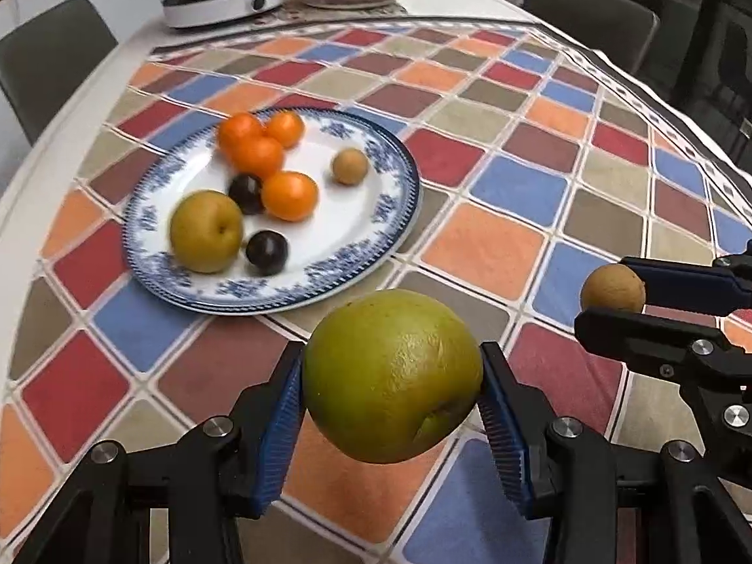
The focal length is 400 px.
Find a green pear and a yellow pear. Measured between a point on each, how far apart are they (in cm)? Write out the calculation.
Green pear: at (393, 375), depth ≈ 8.9 cm
Yellow pear: at (205, 232), depth ≈ 20.4 cm
Difference in the image plane ≈ 10.9 cm
Depth difference = 20.4 − 8.9 = 11.5 cm
Distance = √(difference in the image plane² + depth difference²) = √(10.9² + 11.5²) = 15.8 cm
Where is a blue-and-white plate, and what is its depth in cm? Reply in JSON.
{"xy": [397, 202], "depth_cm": 26.4}
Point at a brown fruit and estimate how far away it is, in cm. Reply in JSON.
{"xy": [350, 166], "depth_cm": 27.7}
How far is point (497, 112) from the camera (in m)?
0.38
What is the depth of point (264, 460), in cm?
6.9
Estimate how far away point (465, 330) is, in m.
0.10
